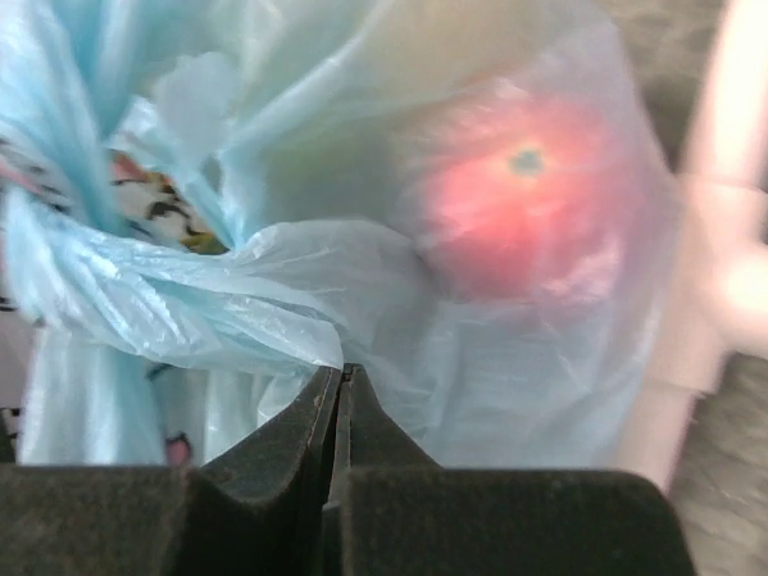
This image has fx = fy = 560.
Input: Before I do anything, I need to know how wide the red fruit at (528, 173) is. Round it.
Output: The real width of the red fruit at (528, 173) is roughly 6 cm.
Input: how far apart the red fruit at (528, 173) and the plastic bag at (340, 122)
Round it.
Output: The segment joining the red fruit at (528, 173) and the plastic bag at (340, 122) has a length of 6 cm.
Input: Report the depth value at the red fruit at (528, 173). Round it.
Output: The camera sees the red fruit at (528, 173) at a depth of 16 cm.
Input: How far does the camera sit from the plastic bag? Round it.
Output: The plastic bag lies at roughly 17 cm from the camera.
